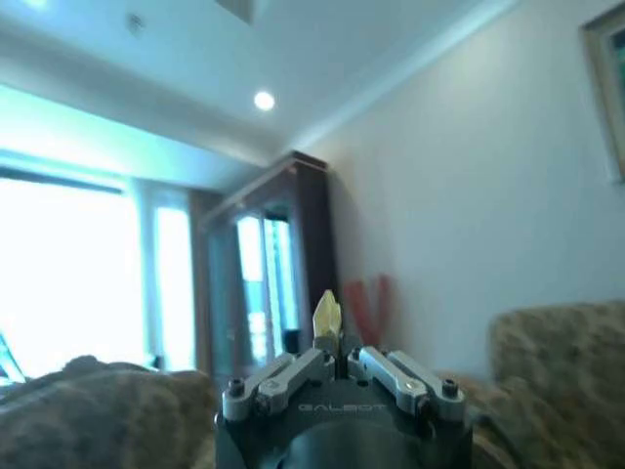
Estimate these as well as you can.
Roughly how far is the spot at (221, 62) from the spot at (208, 50) in the actual scene? (in feet) Answer in a sentence.
Answer:
The Euclidean distance from the spot at (221, 62) to the spot at (208, 50) measures 0.4 ft.
what is distance between the spot at (269, 132) and the spot at (159, 329)
(in feet) Answer in a sentence.
Answer:
distance from the spot at (269, 132) to the spot at (159, 329) is roughly 6.2 ft
Need depth of the spot at (221, 62) from the camera. (in feet) Answer in a sentence.
Answer:
Along the camera's viewing axis, the spot at (221, 62) is 7.6 ft out.
Tell me how far into the scene the spot at (208, 50) sits, measured from the camera. (in feet) Answer in a sentence.
Answer:
In camera coordinates, the spot at (208, 50) has a depth of 7.2 ft.
Which lies at the greater depth: the spot at (440, 88) or the spot at (159, 329)? Answer in a sentence.
Answer:
Of the pair the spot at (440, 88) and the spot at (159, 329), the one farther out is the spot at (159, 329).
How much distance lies between the spot at (11, 220) and the spot at (440, 88), point to point? (in feet) Answer in a sentence.
Answer:
A straight line from the spot at (11, 220) to the spot at (440, 88) would be 11.7 ft long.
